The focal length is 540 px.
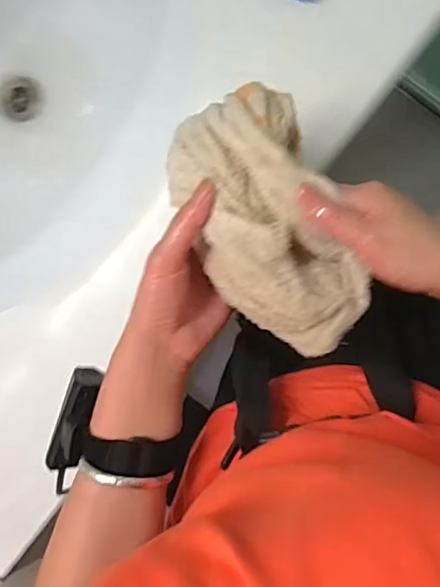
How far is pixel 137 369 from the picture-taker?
36.6 cm

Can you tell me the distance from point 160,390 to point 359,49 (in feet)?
1.233

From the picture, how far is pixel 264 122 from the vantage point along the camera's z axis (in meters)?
0.339

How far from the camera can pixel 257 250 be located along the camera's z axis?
1.082ft

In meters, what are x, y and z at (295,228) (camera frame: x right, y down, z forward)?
(0.049, -0.043, 0.336)

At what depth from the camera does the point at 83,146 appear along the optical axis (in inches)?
28.98

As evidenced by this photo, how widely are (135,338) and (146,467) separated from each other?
0.083 meters

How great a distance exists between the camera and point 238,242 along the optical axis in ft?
1.087

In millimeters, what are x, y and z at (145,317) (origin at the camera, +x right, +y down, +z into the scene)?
(-47, 13, 361)

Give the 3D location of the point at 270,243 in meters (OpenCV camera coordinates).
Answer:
(0.032, -0.032, 0.326)

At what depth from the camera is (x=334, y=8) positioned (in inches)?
19.81

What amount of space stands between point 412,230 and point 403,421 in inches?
4.53

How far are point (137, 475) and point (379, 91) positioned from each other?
398 mm

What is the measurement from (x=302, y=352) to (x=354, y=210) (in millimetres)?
109

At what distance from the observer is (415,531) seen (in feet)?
0.566

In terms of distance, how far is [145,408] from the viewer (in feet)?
1.205

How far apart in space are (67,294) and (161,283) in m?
0.378

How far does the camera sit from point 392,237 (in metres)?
0.312
